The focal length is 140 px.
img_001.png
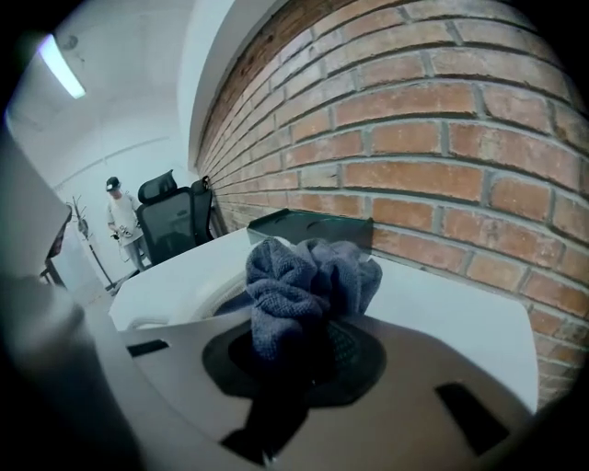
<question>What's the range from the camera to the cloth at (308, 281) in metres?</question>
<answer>0.081 meters</answer>
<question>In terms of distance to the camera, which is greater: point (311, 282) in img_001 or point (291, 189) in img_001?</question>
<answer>Point (291, 189) in img_001</answer>
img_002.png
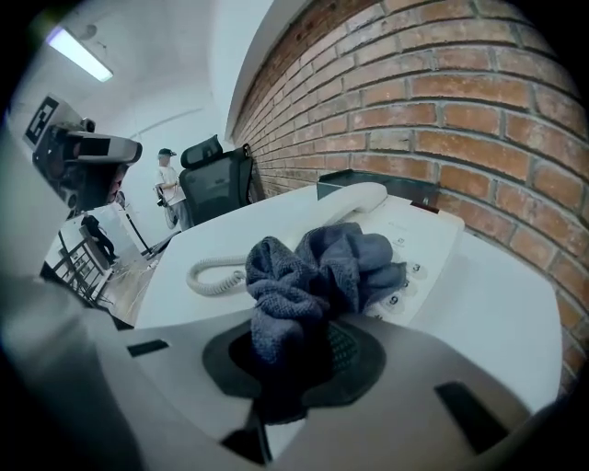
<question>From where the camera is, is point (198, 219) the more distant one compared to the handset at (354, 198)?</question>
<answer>Yes</answer>
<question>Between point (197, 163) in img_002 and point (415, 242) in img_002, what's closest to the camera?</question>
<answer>Point (415, 242) in img_002</answer>
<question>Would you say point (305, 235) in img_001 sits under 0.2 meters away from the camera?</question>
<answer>No</answer>
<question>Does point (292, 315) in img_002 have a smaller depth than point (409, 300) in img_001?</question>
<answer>Yes</answer>
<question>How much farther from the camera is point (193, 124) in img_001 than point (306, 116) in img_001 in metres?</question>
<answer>0.423 meters</answer>
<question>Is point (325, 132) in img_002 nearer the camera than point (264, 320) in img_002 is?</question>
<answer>No</answer>
